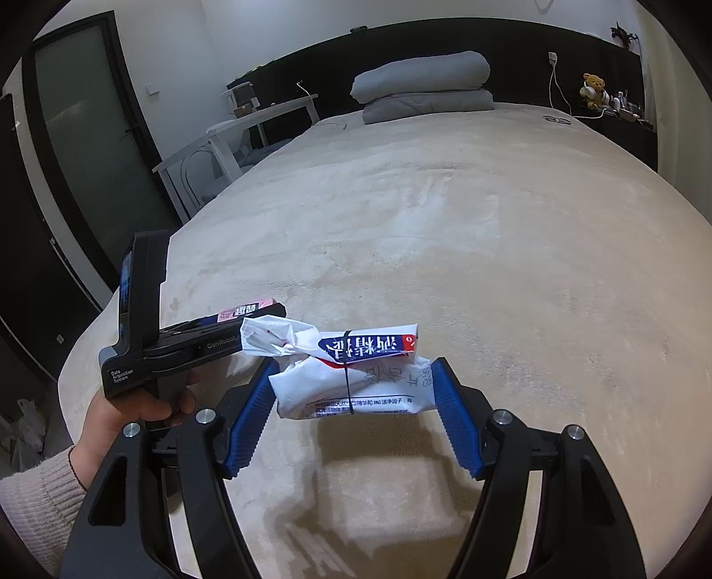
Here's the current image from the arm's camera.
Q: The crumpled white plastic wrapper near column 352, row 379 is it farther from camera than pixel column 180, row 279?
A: No
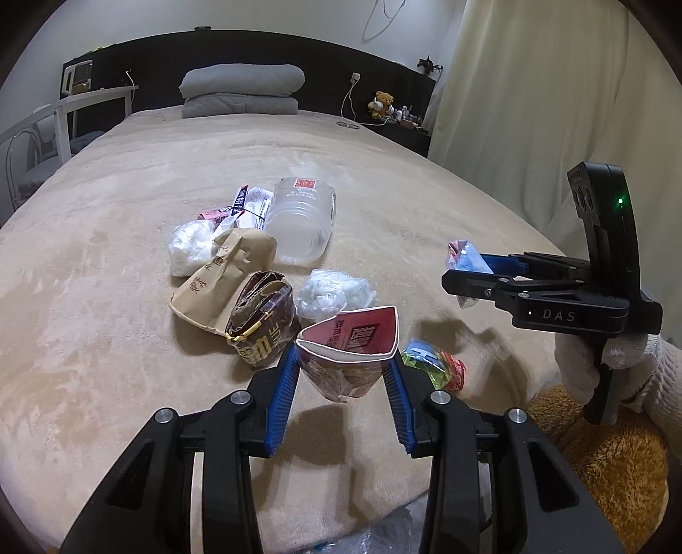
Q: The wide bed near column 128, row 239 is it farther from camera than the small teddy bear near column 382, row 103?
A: No
